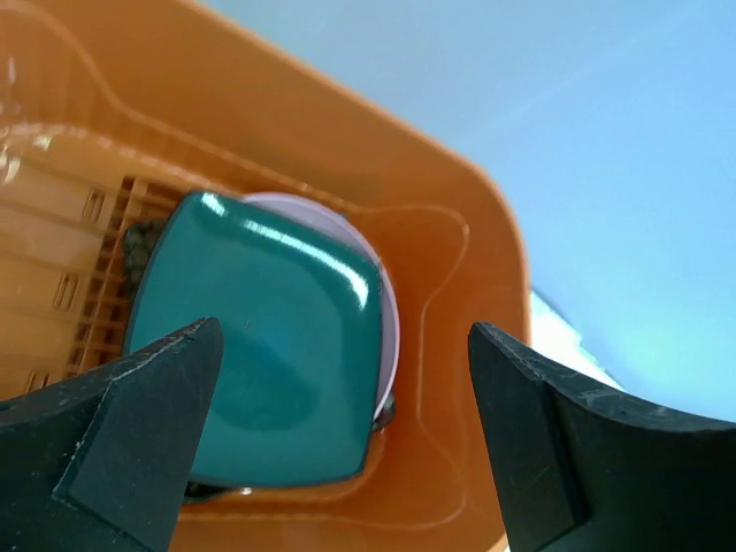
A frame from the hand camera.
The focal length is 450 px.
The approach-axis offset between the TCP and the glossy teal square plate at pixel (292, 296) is 0.113m.
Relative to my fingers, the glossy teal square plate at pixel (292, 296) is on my left.
